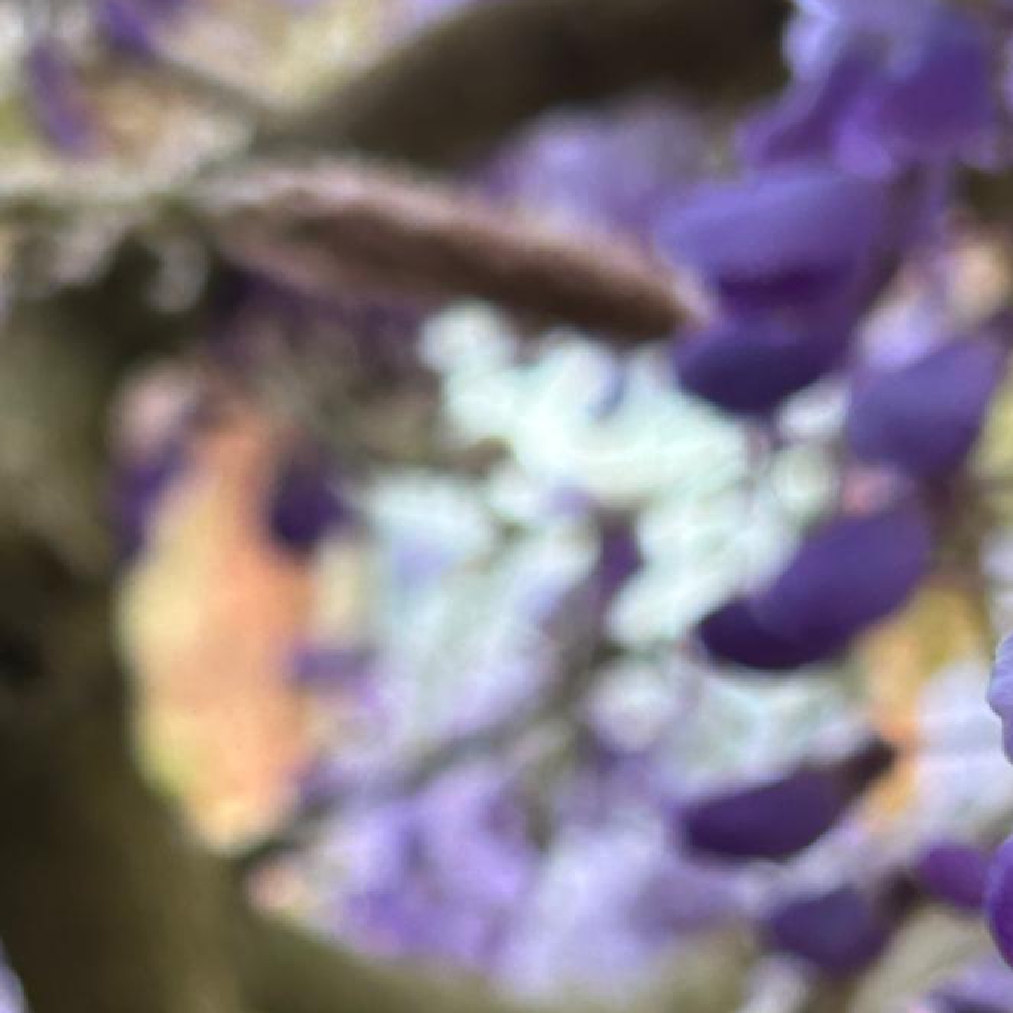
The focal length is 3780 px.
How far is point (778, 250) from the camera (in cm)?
26.2
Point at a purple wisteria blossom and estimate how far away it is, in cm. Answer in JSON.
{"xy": [827, 594], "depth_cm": 27.6}
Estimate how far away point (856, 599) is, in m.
0.276
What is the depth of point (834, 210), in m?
0.262
